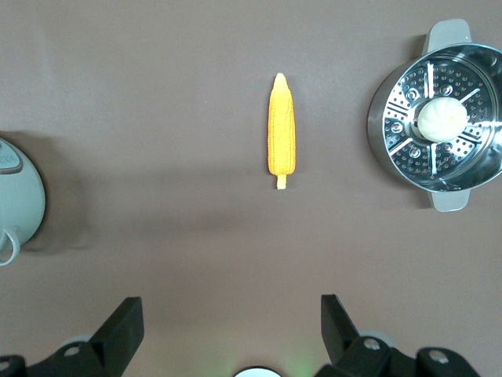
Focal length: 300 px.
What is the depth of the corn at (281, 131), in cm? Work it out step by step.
Actual size: about 20.7 cm
Edges: (281, 73), (281, 188)
Size in pixels = 188 - 73 = 115 px
Depth = focal length * actual size / size in pixels = 300 * 20.7 / 115 = 54.0 cm
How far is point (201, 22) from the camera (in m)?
0.54
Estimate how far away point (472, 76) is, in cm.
53.8
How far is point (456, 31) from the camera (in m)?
0.47
